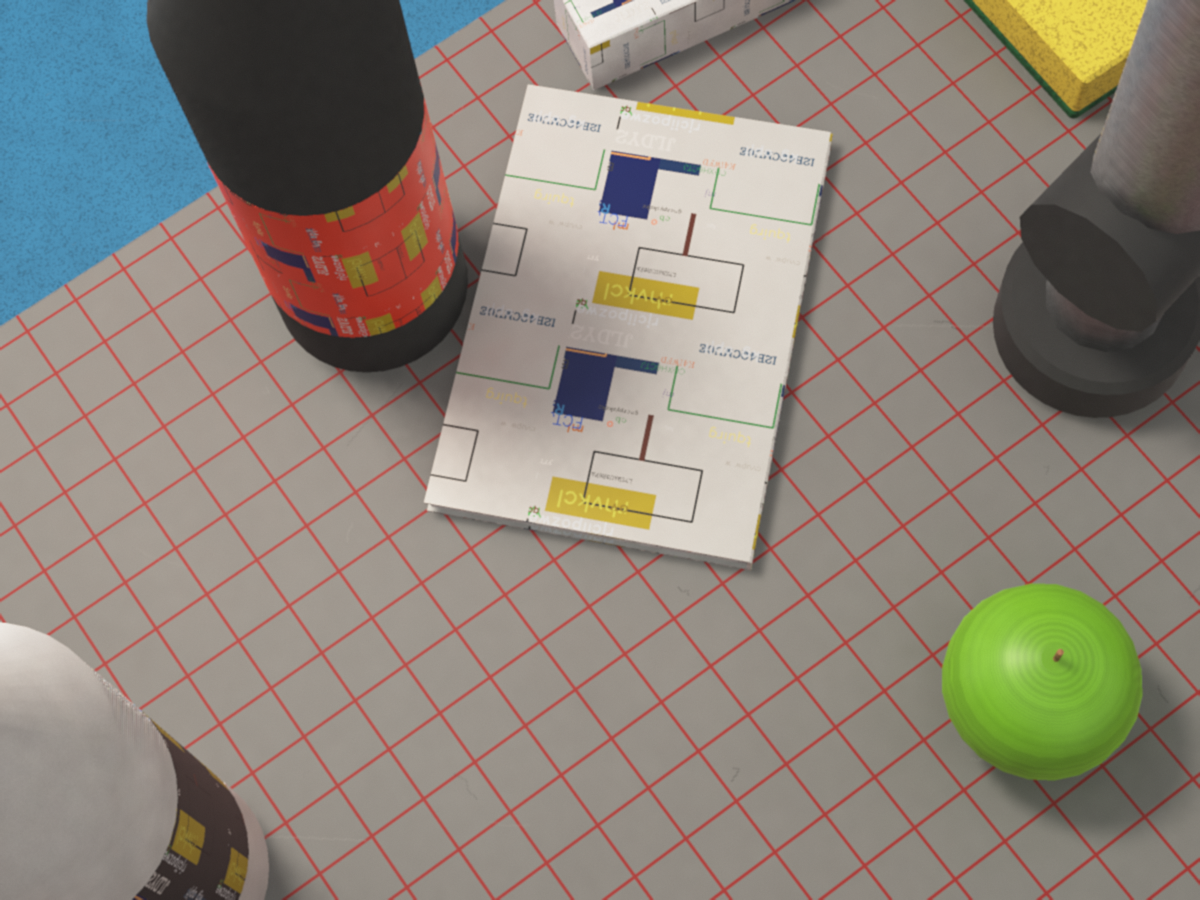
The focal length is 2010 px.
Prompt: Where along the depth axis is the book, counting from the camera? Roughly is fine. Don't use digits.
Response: Thirty-five inches.

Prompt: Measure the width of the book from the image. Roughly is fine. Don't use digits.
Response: Six inches.

